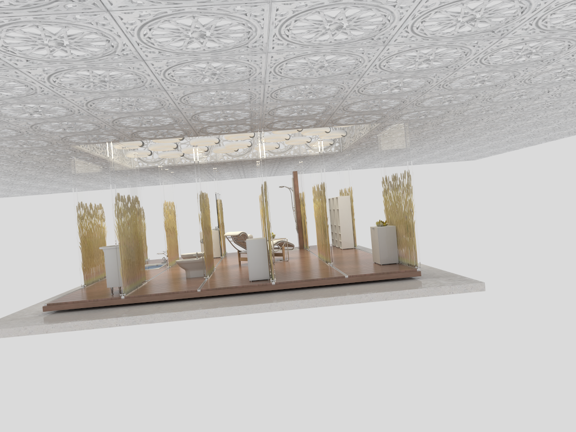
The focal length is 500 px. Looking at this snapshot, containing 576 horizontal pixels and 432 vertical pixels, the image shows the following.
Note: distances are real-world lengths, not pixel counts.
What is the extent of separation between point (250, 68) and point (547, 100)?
6.25 meters

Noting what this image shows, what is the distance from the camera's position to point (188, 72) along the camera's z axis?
5.52m

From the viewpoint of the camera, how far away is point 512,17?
183 inches

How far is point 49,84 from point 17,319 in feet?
13.7

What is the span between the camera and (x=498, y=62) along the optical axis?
6194mm

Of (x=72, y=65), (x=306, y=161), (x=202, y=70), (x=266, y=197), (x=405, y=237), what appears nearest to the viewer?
(x=72, y=65)

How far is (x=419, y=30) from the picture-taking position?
479 cm

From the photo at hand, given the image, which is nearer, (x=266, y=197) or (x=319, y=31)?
(x=319, y=31)

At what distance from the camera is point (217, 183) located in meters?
14.4

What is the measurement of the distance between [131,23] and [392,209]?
667 centimetres

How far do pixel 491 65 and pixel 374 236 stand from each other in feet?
14.1

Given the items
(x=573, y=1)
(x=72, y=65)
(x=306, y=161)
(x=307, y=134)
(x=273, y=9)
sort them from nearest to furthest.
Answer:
(x=273, y=9), (x=573, y=1), (x=72, y=65), (x=307, y=134), (x=306, y=161)

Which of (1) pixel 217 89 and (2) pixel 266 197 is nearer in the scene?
(1) pixel 217 89

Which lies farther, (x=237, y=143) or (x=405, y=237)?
(x=237, y=143)

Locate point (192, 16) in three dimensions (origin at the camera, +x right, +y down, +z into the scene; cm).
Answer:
(-77, -161, 403)

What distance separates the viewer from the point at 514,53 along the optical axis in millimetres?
5879

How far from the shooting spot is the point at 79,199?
10033 millimetres

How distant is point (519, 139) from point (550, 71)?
9262 millimetres

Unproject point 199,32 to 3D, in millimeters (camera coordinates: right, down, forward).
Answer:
(-771, -1604, 4370)

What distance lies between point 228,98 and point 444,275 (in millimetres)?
4801

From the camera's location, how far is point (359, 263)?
10.1m

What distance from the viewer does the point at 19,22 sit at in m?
3.85

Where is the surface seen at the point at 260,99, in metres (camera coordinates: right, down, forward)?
(-0.40, -1.66, 7.11)
